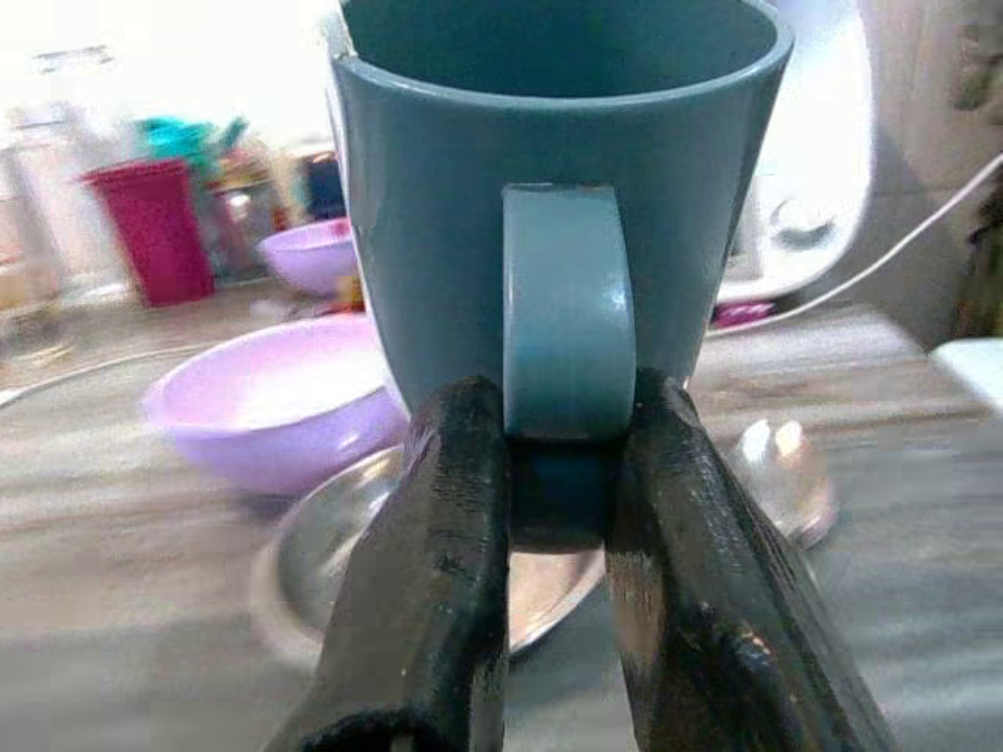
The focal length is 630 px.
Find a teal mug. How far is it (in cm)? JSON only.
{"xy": [549, 155], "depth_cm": 8.3}
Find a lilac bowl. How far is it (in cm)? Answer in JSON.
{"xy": [290, 431], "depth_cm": 28.0}
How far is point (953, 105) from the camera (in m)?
0.679
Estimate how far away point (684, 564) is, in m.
0.059
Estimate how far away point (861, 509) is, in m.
0.264
